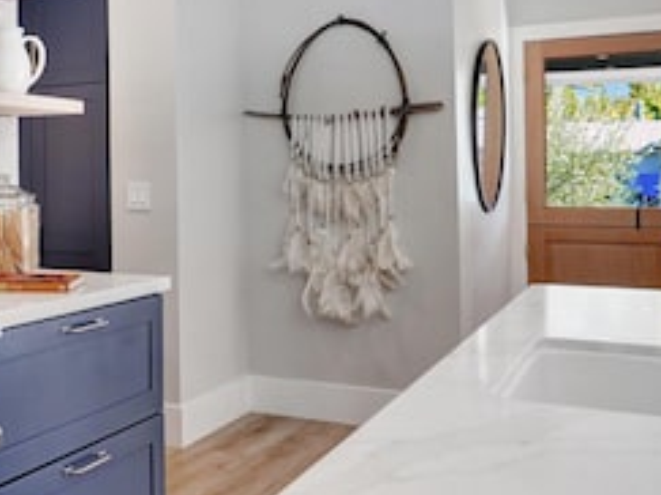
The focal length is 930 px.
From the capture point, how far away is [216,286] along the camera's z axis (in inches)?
181

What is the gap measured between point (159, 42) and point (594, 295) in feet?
7.62

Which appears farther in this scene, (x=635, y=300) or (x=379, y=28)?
(x=379, y=28)

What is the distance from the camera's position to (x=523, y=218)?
644 cm

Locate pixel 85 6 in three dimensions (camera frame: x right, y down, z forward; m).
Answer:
(-1.17, -1.17, 4.28)

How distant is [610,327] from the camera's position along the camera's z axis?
7.01 ft

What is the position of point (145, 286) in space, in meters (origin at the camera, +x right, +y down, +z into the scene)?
(-0.58, 0.12, 2.85)

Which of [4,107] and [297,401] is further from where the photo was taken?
[297,401]

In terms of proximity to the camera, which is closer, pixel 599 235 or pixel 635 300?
pixel 635 300

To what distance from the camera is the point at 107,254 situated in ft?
14.2

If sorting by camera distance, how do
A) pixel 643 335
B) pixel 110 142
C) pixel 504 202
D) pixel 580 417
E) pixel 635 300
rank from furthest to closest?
pixel 504 202 > pixel 110 142 > pixel 635 300 > pixel 643 335 > pixel 580 417

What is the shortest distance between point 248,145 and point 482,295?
4.86 ft

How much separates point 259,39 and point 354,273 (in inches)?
51.8

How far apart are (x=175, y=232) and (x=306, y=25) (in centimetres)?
136

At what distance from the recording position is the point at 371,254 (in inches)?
186

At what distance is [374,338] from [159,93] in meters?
1.63

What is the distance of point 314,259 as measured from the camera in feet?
15.7

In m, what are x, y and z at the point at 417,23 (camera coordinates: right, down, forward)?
(0.40, -1.10, 4.62)

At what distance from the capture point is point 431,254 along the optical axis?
4701 mm

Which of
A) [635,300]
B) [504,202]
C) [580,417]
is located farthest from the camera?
[504,202]

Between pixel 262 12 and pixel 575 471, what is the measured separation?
4.07m

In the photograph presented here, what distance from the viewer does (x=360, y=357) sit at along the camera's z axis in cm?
482

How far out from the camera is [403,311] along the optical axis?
187 inches
